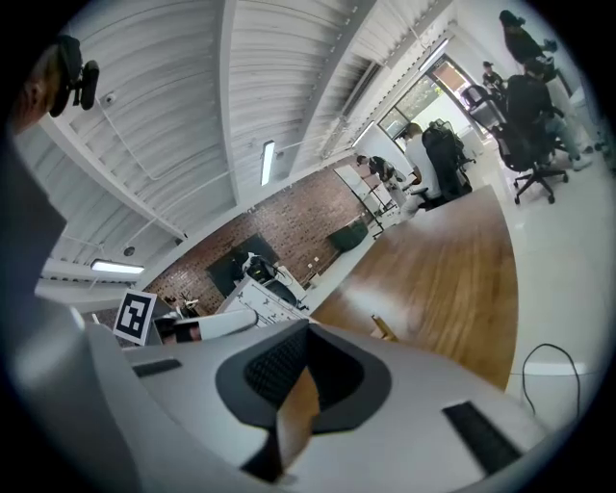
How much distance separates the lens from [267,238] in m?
3.56

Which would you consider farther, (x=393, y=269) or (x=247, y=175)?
(x=247, y=175)

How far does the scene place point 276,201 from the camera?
3.90m

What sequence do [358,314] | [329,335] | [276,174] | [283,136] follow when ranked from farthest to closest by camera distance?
1. [276,174]
2. [283,136]
3. [358,314]
4. [329,335]

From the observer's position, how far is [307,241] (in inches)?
150.72

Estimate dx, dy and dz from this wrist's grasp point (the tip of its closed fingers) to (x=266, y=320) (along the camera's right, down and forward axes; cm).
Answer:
(-5.3, 5.4, 8.7)

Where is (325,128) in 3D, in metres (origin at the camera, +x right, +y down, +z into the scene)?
(0.513, -3.328, 3.476)

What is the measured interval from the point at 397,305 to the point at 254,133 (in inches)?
123.35

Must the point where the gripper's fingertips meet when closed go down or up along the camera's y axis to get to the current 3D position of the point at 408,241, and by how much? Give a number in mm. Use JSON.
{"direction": "up", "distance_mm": 72}

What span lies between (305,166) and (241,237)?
3.09m

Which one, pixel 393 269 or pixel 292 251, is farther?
pixel 292 251

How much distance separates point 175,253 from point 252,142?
307.2 cm

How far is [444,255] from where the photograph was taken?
307 millimetres

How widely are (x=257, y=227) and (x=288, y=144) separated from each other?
2220 mm

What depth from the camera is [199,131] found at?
1.42 meters

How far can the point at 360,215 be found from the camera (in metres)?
4.60

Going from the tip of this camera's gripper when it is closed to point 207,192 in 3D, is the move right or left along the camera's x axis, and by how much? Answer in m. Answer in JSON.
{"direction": "left", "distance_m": 2.090}

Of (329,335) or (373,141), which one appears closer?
(329,335)

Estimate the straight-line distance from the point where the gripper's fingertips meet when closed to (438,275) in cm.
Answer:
36.6

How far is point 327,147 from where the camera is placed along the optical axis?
428.3cm

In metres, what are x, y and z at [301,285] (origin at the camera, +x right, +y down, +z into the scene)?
(-0.146, 0.969, 3.499)

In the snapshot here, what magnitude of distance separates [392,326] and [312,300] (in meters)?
2.64

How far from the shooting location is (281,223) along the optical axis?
3763mm

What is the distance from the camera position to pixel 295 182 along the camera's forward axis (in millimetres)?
4239

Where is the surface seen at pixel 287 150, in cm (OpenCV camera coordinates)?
(-52.5, -245.3, 335.9)

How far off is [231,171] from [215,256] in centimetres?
194.5

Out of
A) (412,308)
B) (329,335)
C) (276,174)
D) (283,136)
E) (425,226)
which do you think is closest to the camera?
(329,335)
